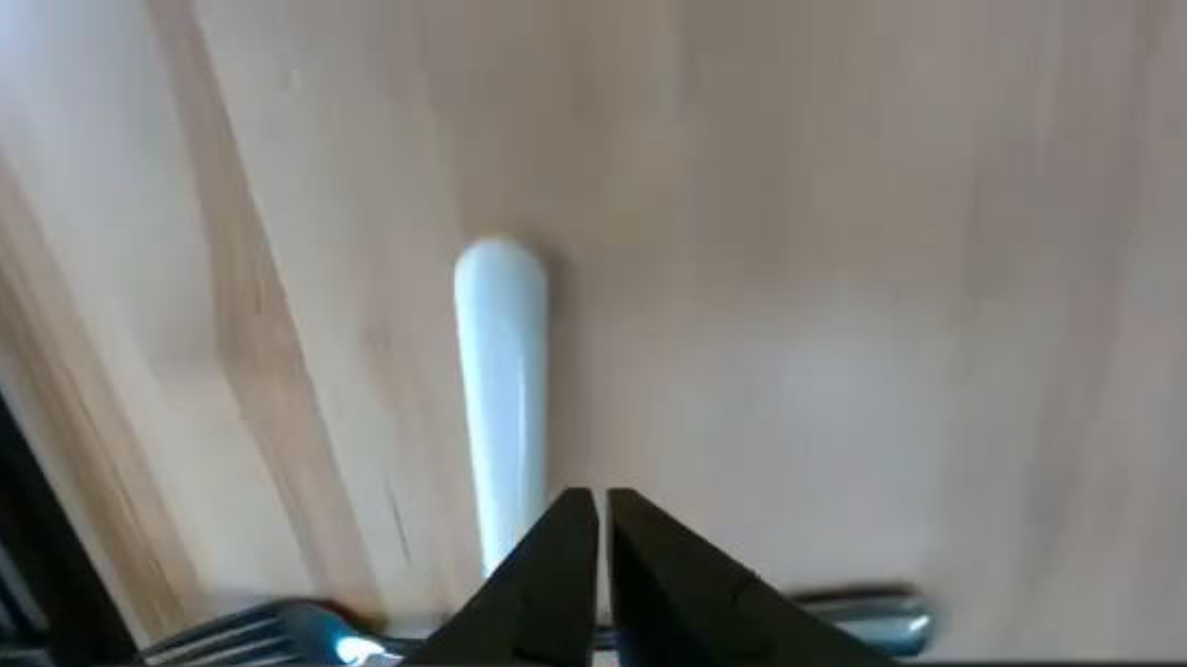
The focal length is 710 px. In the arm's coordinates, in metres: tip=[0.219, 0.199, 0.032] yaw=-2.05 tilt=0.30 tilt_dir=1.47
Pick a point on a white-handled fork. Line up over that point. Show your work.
White-handled fork: at (499, 375)
Spot straight below the gripper: (641, 413)
Error right in the picture: about -0.028 m
Error up in the picture: about 0.008 m
Picture right, in the arm's axes = (cos(yaw), sin(yaw)) = (cos(-2.05), sin(-2.05)) = (-0.461, -0.887)
Picture up, in the arm's axes = (-sin(yaw), cos(yaw)) = (0.887, -0.461)
Move = error right * picture right + error up * picture up = -0.028 * (-0.461, -0.887) + 0.008 * (0.887, -0.461) = (0.020, 0.021) m
Goal = tip + move = (0.219, 0.199) + (0.020, 0.021) = (0.239, 0.220) m
Distance to move = sqrt(0.020^2 + 0.021^2) = 0.029 m
Lined up already (within 0.02 m)? 0.029 >= 0.02, so no
